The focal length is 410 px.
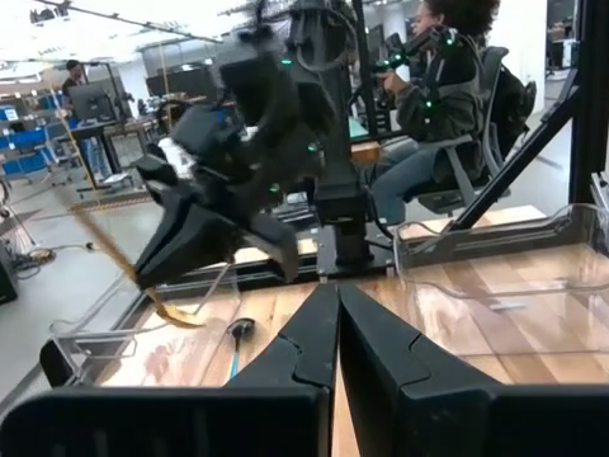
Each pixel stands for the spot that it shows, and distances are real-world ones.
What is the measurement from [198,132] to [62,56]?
216.88 inches

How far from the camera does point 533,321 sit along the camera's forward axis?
0.490 m

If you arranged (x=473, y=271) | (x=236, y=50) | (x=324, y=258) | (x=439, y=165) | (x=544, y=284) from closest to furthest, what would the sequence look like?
1. (x=236, y=50)
2. (x=544, y=284)
3. (x=473, y=271)
4. (x=324, y=258)
5. (x=439, y=165)

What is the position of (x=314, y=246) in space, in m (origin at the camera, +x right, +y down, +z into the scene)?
(0.018, 0.035, 0.780)

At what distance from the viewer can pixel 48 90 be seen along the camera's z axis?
475.1 cm

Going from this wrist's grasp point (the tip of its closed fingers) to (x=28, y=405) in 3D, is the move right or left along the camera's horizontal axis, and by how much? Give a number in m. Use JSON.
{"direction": "left", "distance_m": 0.033}

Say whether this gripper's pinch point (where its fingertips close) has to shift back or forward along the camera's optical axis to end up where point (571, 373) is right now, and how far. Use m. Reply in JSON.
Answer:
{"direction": "forward", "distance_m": 0.298}

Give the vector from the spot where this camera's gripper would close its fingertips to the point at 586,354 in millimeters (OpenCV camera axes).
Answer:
(286, 112, 318)

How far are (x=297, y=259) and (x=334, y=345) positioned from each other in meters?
0.270

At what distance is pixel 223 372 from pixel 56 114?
5420mm

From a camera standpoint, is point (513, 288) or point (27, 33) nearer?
point (513, 288)

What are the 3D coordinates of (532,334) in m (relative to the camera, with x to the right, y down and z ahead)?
(0.261, 0.122, 0.469)

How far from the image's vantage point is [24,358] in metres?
2.271

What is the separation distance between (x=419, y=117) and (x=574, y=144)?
110.4cm

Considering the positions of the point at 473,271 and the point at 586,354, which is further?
the point at 473,271

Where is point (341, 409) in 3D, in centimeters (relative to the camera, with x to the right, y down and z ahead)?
(3.8, 18.7, 42.2)

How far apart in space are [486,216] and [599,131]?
225mm

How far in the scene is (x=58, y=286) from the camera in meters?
3.133

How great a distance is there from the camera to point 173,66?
5007 mm

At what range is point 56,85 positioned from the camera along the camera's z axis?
15.614 ft

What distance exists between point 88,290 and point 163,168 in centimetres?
304.0

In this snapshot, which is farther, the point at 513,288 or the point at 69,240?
the point at 69,240

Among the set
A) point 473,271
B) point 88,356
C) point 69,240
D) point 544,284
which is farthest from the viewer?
point 69,240

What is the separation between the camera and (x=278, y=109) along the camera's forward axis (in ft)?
1.174

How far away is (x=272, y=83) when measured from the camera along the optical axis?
1.140 ft

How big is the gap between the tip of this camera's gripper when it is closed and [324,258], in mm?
605

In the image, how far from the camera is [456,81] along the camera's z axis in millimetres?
1566
